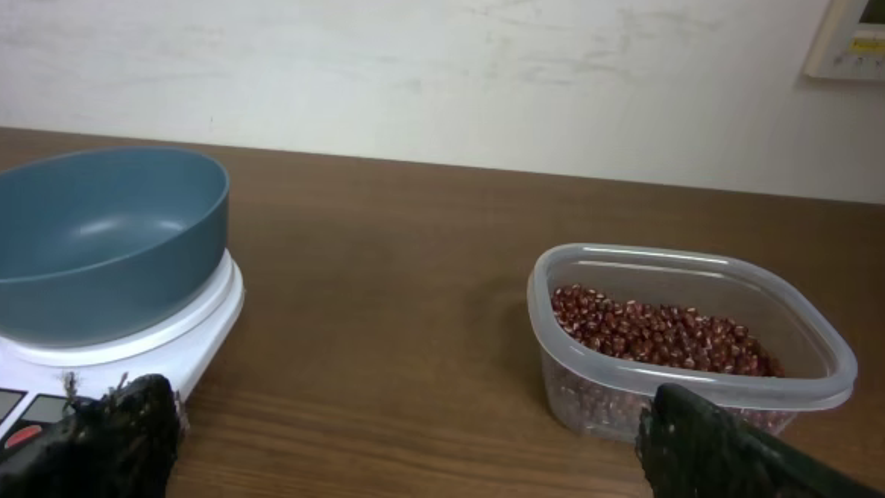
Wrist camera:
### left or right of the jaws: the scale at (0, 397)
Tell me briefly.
Confirmed: left.

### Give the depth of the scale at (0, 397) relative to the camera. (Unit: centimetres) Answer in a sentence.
The depth is 26.8 cm.

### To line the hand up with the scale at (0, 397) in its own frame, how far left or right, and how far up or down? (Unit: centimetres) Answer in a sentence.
Move the gripper 22.9 cm to the left and 12.7 cm down.

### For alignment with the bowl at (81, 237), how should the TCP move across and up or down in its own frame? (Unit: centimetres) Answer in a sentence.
In the gripper's frame, pointing the fingers straight at the bowl at (81, 237) calls for a shift of 24.7 cm to the left and 8.7 cm down.

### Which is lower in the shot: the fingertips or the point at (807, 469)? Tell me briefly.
In the shot, the point at (807, 469) appears lower than the fingertips.

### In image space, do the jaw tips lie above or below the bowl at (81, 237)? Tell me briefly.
In the image, the jaw tips are below the bowl at (81, 237).

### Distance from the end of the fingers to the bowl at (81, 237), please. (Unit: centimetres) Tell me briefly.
Around 36.1 cm to the bowl at (81, 237).

